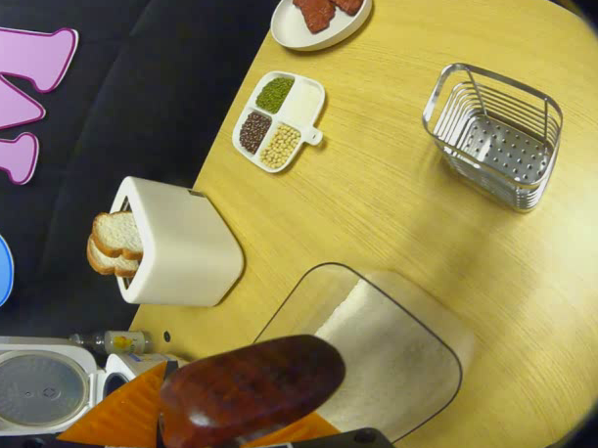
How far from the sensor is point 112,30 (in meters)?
0.409

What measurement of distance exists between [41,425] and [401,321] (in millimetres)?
587

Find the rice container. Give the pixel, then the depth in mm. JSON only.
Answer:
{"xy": [389, 351], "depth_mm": 282}

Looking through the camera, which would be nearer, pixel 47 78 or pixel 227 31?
pixel 47 78

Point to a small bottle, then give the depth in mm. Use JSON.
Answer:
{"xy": [118, 341], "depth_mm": 532}

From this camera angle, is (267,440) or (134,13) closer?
(267,440)

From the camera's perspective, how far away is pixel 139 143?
552 mm

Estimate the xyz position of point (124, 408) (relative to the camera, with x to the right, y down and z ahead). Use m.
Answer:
(-0.054, 0.075, 0.080)

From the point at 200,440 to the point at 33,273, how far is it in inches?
26.94

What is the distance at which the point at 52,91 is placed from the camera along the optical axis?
0.392m

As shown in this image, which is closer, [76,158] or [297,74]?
[297,74]

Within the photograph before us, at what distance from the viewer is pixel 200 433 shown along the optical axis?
0.066 meters

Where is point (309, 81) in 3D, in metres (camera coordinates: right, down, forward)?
(0.029, -0.218, 0.395)

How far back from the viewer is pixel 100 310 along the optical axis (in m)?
0.623

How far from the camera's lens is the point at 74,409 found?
1.160ft

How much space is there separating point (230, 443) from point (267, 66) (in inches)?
22.10

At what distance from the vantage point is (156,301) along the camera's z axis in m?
0.384

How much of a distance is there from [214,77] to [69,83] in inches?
11.89

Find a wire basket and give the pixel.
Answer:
(496, 134)

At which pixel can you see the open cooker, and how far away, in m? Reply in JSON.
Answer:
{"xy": [35, 384], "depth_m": 0.300}

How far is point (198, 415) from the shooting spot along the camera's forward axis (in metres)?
0.069
